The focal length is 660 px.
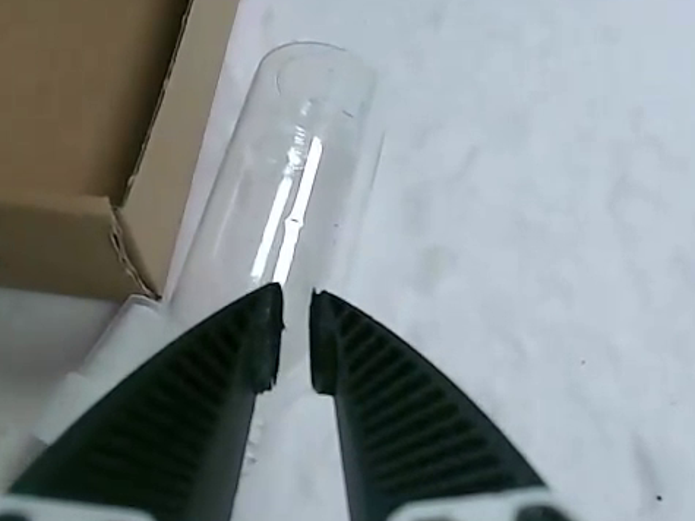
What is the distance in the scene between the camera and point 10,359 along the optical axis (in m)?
0.18

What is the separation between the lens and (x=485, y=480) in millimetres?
87

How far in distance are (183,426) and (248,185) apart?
0.373ft

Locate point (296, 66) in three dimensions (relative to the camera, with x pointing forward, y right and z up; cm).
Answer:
(22.2, -1.7, 6.6)

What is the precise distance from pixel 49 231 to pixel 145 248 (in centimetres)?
2.2

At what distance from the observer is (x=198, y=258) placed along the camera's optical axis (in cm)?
18.9

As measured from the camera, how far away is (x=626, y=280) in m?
0.19

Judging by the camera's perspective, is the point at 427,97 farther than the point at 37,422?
Yes

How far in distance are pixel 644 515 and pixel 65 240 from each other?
15.3cm

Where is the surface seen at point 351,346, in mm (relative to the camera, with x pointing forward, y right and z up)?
(120, 1, -16)

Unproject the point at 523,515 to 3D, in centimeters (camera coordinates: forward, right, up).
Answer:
(7.9, 2.0, -3.0)

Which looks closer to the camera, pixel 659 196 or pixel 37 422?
pixel 37 422

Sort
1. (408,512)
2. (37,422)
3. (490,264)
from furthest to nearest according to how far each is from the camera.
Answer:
(490,264) > (37,422) > (408,512)

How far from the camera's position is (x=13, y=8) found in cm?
22.8

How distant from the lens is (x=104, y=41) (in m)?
0.22

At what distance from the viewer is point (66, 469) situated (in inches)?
3.37

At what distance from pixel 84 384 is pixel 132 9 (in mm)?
138

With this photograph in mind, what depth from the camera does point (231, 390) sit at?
4.25 inches

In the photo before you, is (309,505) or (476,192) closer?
(309,505)

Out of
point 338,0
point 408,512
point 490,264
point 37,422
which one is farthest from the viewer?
point 338,0

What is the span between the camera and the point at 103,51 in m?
0.22

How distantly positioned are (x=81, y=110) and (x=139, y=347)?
0.09m

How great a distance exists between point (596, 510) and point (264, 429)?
84mm
